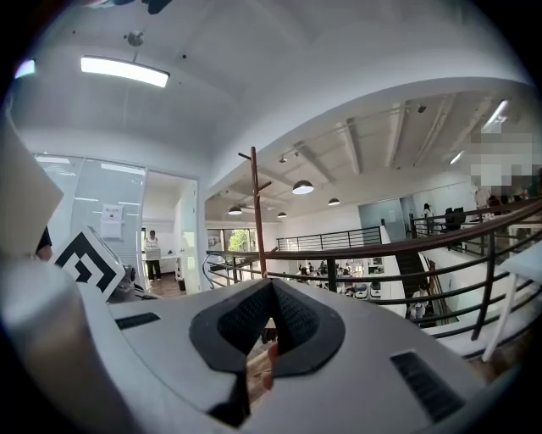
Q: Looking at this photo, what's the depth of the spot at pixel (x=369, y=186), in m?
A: 4.99
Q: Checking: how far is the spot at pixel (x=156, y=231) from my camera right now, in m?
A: 3.23
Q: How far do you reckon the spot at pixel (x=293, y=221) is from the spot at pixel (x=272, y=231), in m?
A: 1.48
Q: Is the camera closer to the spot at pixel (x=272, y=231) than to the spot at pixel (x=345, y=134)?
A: No
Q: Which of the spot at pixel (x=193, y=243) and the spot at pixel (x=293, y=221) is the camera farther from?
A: spot at pixel (x=293, y=221)
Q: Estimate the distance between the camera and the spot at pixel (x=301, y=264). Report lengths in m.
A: 6.98
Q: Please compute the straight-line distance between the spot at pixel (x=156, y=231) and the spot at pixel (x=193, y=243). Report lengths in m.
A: 2.51
